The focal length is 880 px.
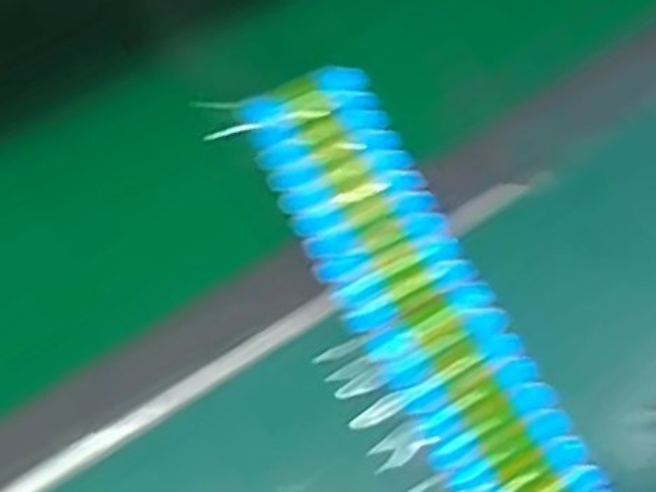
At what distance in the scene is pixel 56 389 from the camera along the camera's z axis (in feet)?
2.53

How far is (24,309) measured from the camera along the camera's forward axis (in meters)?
0.77

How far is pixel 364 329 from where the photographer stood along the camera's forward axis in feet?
1.52

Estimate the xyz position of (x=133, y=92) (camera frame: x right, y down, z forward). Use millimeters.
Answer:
(-160, -134, 815)

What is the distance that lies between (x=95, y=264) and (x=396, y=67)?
0.30 m

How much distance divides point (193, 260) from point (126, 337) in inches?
3.29

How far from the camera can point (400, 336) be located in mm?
462

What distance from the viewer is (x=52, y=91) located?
804 millimetres

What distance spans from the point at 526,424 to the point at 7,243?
1.624ft

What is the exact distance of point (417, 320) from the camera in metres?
0.46

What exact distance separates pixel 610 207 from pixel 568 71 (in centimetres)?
13.1

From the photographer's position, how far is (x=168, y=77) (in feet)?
2.68

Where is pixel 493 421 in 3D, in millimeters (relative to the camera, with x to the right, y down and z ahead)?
(84, 88, 439)

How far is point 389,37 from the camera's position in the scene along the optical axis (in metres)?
0.79

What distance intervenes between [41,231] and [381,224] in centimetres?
40.1

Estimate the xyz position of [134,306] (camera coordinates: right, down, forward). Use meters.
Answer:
(-0.154, 0.050, 0.808)

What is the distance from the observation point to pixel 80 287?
0.80 meters

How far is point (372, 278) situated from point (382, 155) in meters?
0.07
